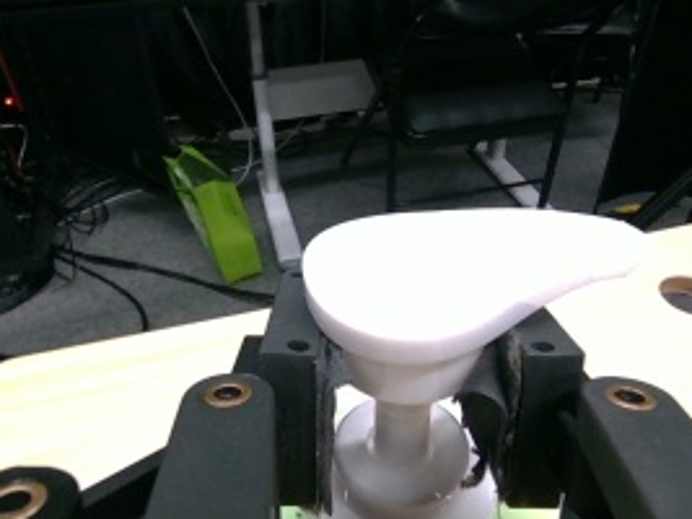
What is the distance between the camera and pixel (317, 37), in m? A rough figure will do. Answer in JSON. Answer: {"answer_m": 1.7}
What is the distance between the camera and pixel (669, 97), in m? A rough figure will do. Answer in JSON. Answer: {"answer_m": 1.3}
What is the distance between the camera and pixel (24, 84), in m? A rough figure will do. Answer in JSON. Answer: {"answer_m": 1.7}
